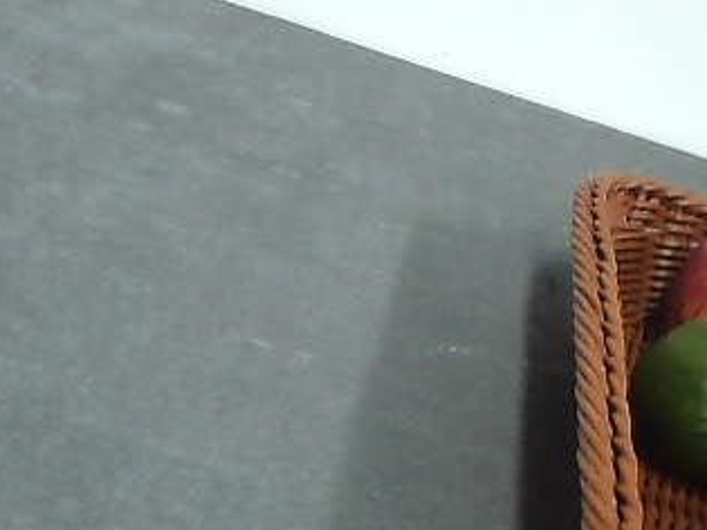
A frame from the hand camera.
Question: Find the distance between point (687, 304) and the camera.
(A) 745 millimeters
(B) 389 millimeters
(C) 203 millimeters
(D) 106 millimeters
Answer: B

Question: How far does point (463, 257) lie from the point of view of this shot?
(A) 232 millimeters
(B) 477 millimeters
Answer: B

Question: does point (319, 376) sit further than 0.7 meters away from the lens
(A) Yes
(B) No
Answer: B

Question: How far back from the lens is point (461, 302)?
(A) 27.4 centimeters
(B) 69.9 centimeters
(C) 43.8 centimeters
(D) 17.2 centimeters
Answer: C

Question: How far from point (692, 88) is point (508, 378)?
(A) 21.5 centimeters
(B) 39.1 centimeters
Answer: B

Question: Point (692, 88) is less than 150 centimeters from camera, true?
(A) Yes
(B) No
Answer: A

